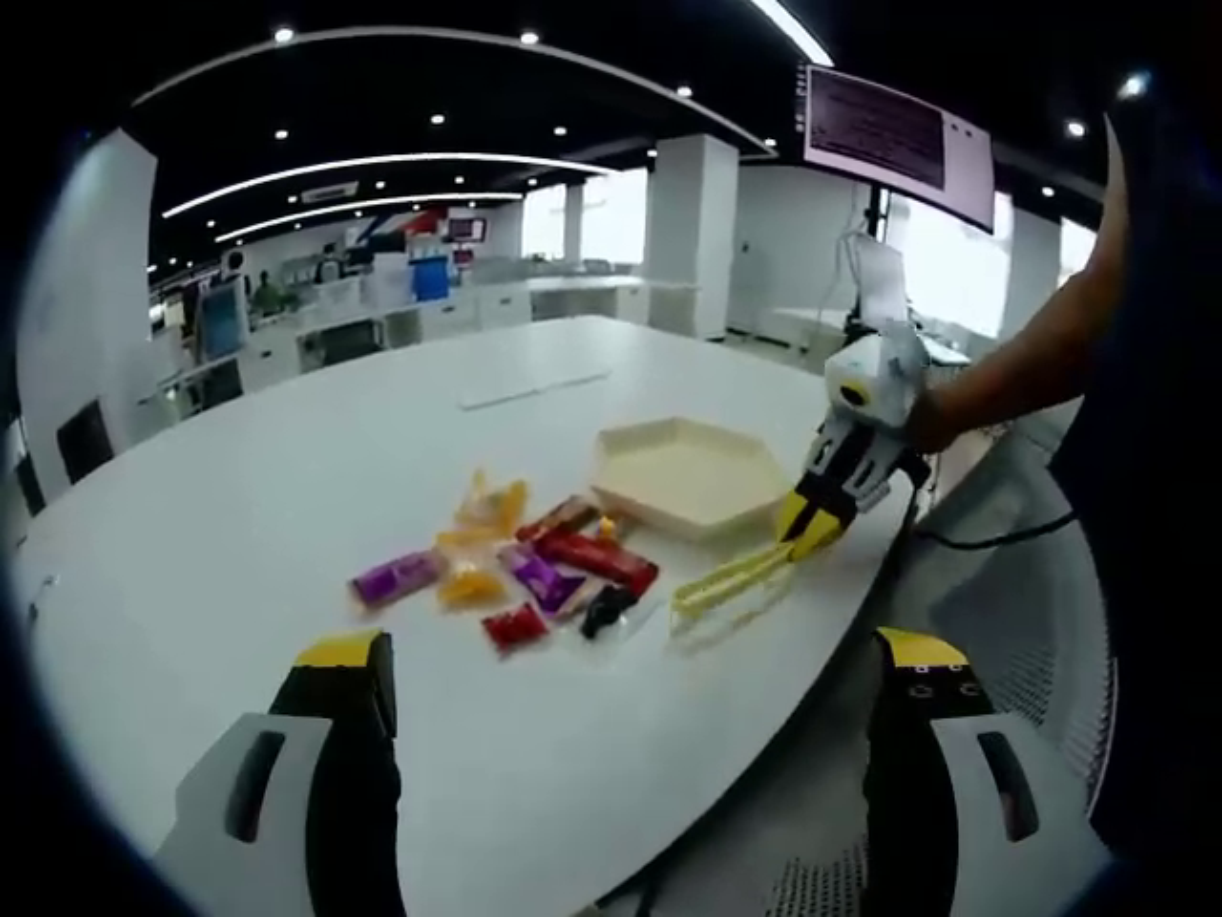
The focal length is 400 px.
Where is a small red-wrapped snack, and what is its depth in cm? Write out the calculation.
Location: (600, 558)
Edge pixels: (545, 537), (654, 581)
Apparent size = √((654 − 545)² + (581 − 537)²) = 118 px
Real size ≈ 9.5 cm
Distance from the camera = focal length × real size ÷ apparent size = 400 × 9.5 ÷ 118 = 32.2 cm
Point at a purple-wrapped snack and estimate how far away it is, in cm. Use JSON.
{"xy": [409, 574], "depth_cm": 26.9}
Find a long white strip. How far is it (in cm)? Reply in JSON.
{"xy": [489, 195], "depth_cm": 563.6}
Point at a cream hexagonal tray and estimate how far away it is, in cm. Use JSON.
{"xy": [694, 478], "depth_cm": 43.7}
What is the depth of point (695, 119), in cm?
311.9
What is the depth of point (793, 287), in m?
4.307
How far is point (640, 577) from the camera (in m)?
0.297
